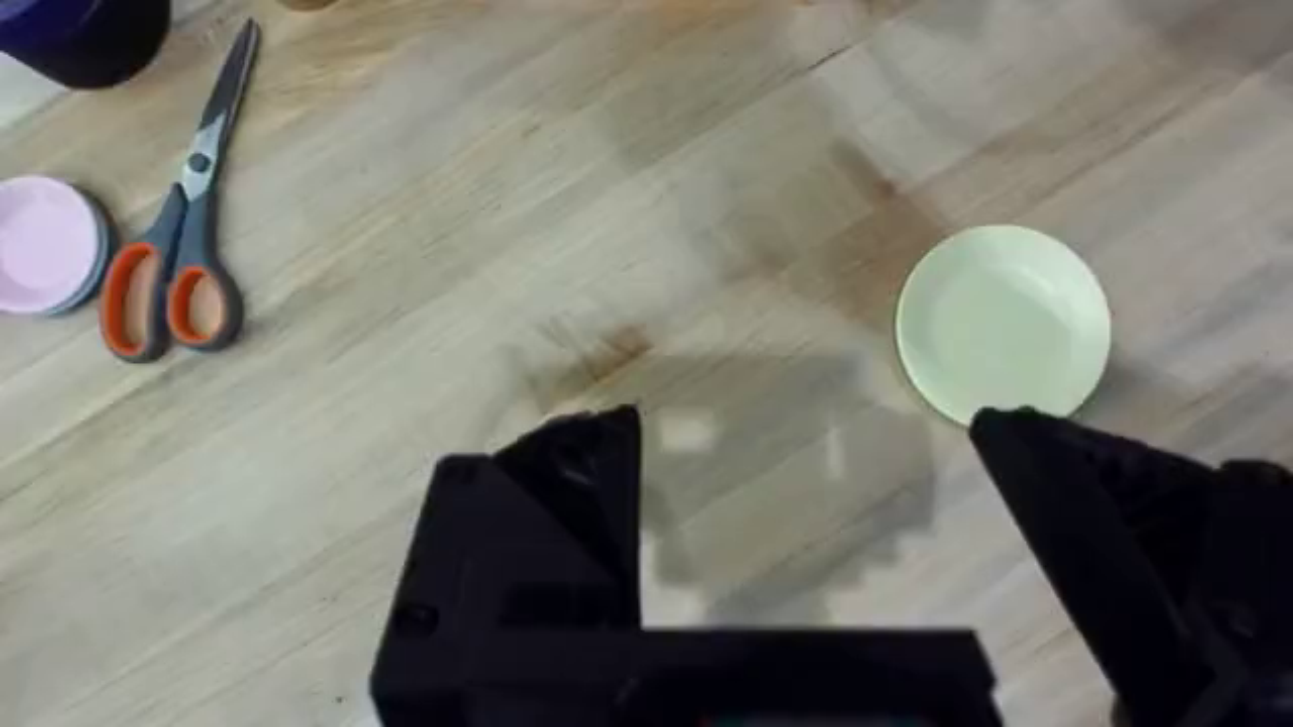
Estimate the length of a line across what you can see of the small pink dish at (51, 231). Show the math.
Physical span ≈ 7.6 cm
Edge pixels: (53, 180), (53, 312)
Span in the image = 312 - 180 = 132 px
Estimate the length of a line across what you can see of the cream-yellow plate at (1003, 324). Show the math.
Physical span ≈ 11.3 cm
Edge pixels: (898, 331), (1109, 314)
Span in the image = √((1109 - 898)² + (331 - 314)²) = 212 px
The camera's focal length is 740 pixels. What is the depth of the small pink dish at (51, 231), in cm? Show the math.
Distance from the camera = focal length · physical span / span in the image = 740 · 7.6 / 132 = 42.6 cm
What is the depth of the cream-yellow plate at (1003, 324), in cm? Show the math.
Distance from the camera = focal length · physical span / span in the image = 740 · 11.3 / 212 = 39.4 cm
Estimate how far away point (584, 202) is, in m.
0.424
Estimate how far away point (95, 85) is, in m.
0.438
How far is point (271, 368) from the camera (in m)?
0.424
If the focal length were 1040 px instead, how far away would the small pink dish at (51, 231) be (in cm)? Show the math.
Distance from the camera = focal length · physical span / span in the image = 1040 · 7.6 / 132 = 59.9 cm
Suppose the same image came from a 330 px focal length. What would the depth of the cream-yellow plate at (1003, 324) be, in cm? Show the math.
Distance from the camera = focal length · physical span / span in the image = 330 · 11.3 / 212 = 17.6 cm
